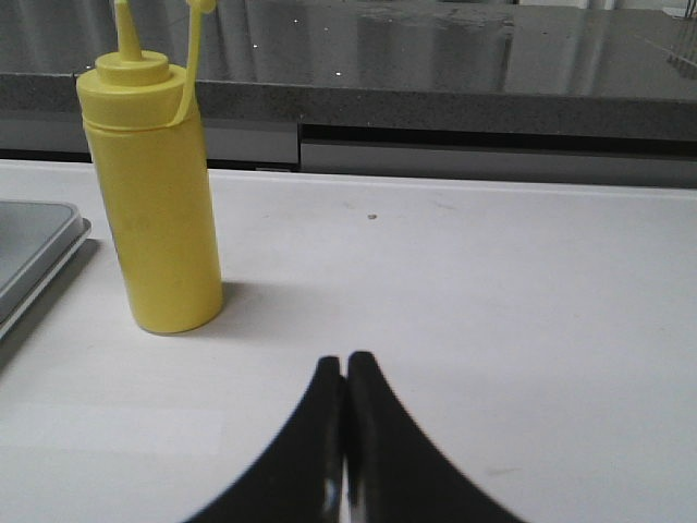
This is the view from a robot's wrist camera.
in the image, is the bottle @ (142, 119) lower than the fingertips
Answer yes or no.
no
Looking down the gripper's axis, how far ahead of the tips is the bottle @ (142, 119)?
18.7 cm
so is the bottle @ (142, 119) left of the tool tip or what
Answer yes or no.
yes
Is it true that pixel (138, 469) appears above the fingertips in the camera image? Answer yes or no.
no
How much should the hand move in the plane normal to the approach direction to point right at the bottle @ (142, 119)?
left 11.0 cm / up 3.6 cm
